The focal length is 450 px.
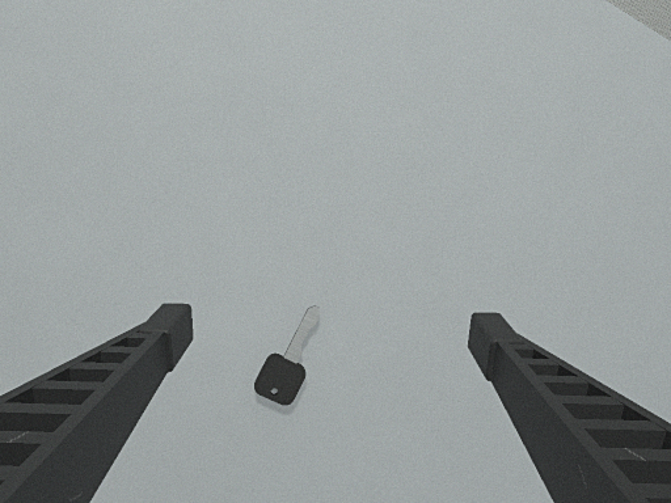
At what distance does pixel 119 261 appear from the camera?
23.8 cm

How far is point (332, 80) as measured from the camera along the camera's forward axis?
0.255 meters

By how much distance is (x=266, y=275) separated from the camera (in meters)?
0.251

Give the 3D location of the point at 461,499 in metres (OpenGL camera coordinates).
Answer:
(0.077, -0.151, -0.274)

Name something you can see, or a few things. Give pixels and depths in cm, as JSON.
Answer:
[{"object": "key", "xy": [286, 366], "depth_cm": 25.0}]

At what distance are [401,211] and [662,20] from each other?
1.479 metres

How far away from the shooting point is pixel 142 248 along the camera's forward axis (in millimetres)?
240

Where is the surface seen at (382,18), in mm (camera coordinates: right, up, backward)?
(27, 134, -259)

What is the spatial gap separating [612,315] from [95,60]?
1.108ft

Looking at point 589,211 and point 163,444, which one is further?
point 589,211

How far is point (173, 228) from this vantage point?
0.242m

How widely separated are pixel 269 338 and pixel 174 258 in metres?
0.067

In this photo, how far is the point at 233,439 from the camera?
0.250 meters

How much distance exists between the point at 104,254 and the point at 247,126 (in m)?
0.102

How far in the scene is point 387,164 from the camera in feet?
0.858

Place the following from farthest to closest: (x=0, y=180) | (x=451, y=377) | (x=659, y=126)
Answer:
(x=659, y=126), (x=451, y=377), (x=0, y=180)

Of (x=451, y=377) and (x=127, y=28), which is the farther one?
(x=451, y=377)

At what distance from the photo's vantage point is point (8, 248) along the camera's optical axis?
229mm
